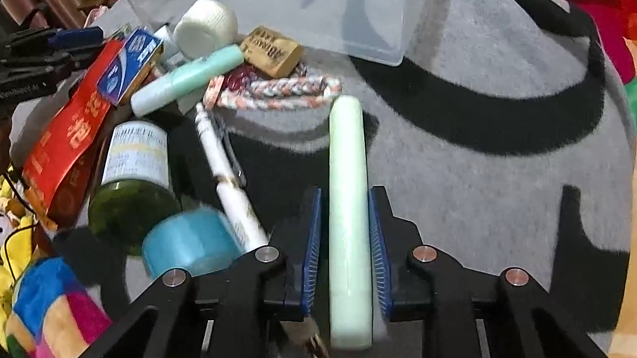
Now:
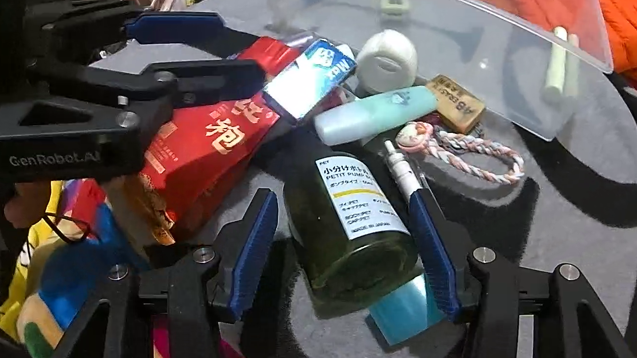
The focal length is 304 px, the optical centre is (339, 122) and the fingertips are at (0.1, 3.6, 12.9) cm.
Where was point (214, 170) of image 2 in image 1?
[69, 162]
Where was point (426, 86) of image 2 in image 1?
[243, 41]
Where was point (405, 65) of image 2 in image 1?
[210, 28]
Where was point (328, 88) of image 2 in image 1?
[139, 69]
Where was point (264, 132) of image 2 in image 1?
[101, 121]
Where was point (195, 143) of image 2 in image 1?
[61, 144]
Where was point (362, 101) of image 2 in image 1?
[173, 71]
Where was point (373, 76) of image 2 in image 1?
[190, 46]
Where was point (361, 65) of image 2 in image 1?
[176, 40]
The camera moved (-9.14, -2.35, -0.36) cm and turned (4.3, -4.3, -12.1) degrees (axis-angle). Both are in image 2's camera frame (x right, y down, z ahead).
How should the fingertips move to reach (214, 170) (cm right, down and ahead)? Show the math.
Match in image 1: (69, 162)
Lens distortion: too large to triangulate
Estimated depth ≈ 14.0 cm
Right of the camera ≈ -6.2 cm
Down from the camera ≈ 2.4 cm
From the fingertips = (right, down, depth) - fingertips = (-6.2, 2.4, 14.0) - (0.1, 3.6, 12.9) = (-6.3, -1.2, 1.1) cm
Would closing now pinch that exact spot? no
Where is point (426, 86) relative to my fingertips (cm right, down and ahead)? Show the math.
Match in image 1: (243, 41)
Lens distortion: small
With the camera's turn undone = (243, 41) rotated by (-4.3, 4.3, 12.1) degrees = (285, 51)
Shift in x = 285 - 426 = -141 px
Pixels from centre = 285 - 339 = -54 px
Depth = (focal length * move right - pixels from centre * move ahead) / shift = (304 * (-9.14) - (-54) * (-0.36)) / (-141) = (-2778.56 - 19.44) / (-141) = -2798 / (-141) = 19.8 cm
Right of the camera = (x - centre x) * depth / focal length = (426 - 339) * 19.8 / 304 = 5.7 cm
Down from the camera = (y - centre y) * depth / focal length = (86 - 122) * 19.8 / 304 = -2.3 cm
From the fingertips = (right, down, depth) - fingertips = (5.7, -2.3, 19.8) - (0.1, 3.6, 12.9) = (5.6, -5.9, 6.9) cm
Would closing now pinch that exact spot? no
